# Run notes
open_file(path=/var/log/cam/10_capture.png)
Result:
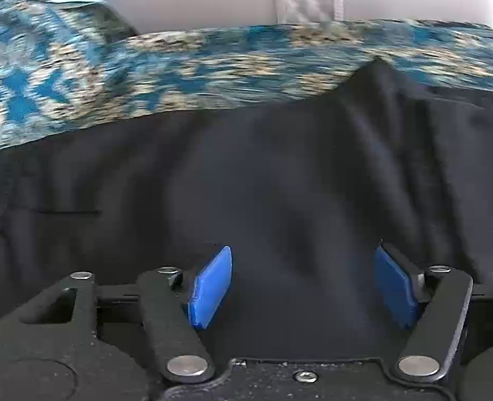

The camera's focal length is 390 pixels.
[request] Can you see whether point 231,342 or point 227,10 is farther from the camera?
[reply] point 227,10
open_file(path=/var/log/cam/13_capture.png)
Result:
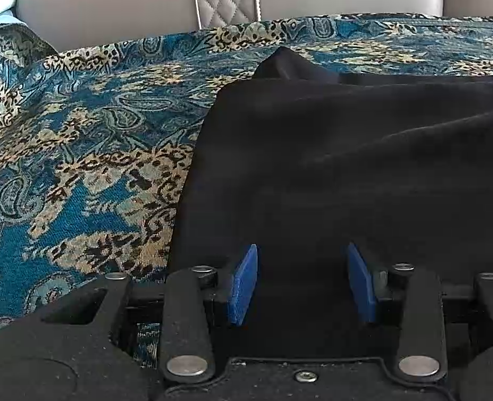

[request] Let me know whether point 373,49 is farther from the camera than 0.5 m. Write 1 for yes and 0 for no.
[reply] 0
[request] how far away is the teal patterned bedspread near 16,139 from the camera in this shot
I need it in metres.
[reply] about 0.361 m
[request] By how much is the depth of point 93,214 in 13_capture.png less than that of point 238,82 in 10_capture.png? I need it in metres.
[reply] 0.172 m
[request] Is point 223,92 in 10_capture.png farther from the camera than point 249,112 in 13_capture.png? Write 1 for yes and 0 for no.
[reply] 1
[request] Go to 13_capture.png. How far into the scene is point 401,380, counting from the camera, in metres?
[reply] about 0.058 m
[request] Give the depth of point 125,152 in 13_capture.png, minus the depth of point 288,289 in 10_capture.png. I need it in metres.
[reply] 0.081 m
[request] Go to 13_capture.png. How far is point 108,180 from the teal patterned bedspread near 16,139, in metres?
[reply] about 0.185 m
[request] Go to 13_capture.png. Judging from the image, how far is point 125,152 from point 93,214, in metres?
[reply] about 0.067 m
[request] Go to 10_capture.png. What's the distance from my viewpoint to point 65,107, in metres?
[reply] about 0.443 m
